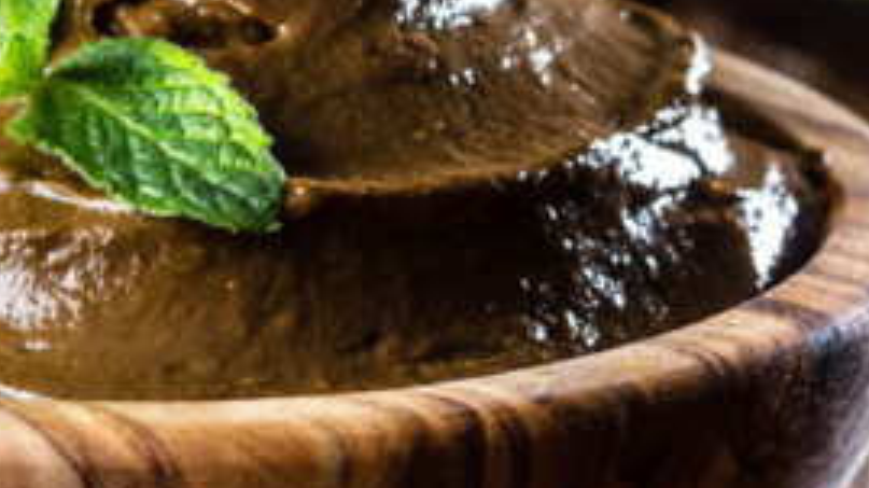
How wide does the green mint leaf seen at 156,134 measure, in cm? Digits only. 1.0
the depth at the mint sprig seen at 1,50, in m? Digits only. 0.219
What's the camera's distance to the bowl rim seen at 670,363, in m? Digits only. 0.198
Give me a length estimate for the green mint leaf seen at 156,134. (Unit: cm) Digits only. 1.7
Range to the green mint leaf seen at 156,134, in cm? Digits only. 20.5
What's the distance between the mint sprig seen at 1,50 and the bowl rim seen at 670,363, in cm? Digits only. 5.0
